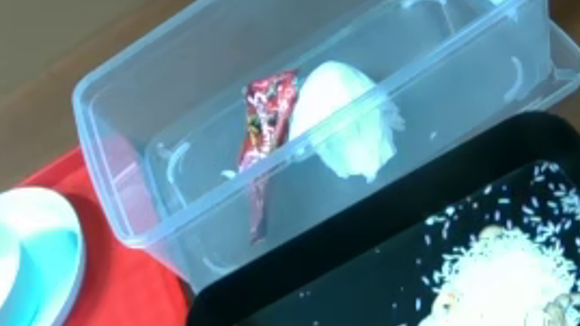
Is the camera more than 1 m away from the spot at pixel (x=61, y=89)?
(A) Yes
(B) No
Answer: (B) No
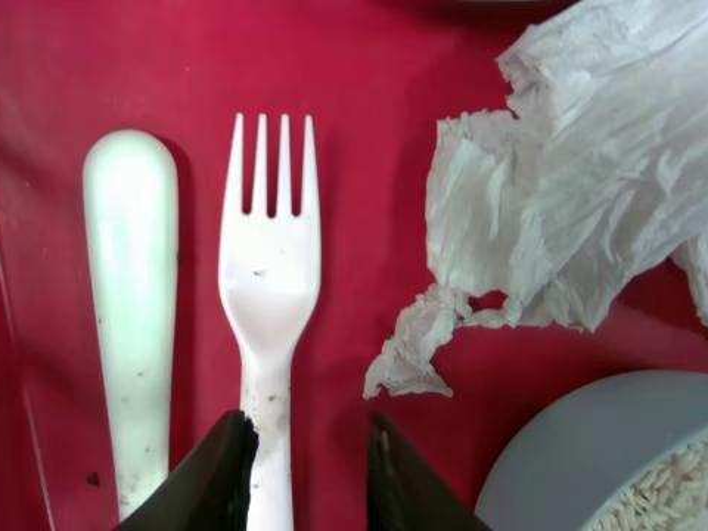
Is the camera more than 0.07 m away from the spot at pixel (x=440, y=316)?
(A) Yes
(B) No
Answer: (A) Yes
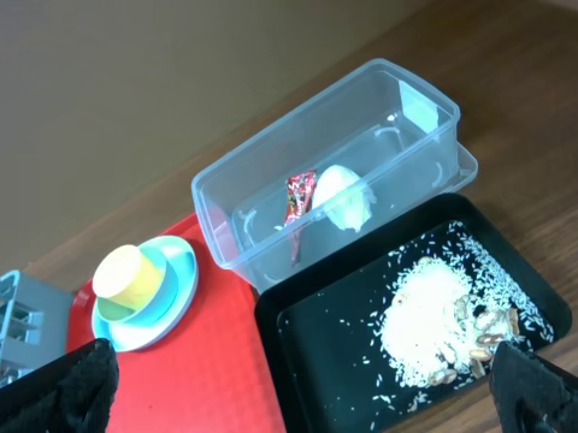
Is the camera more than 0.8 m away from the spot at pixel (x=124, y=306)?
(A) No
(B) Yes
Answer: (A) No
